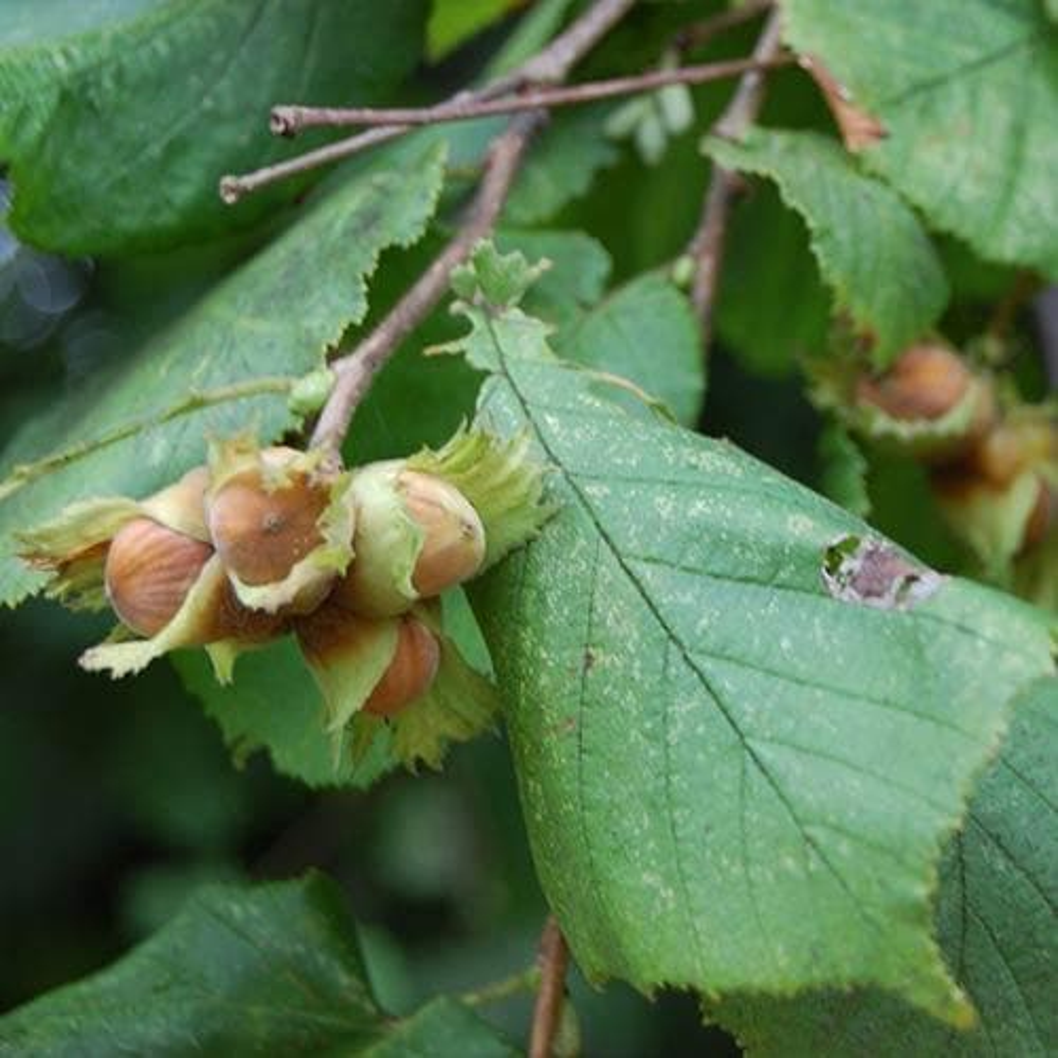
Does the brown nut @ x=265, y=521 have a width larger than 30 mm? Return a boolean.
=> false
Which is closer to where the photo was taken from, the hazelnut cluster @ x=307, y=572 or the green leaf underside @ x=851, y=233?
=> the hazelnut cluster
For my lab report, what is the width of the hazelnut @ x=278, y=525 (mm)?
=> about 20 mm
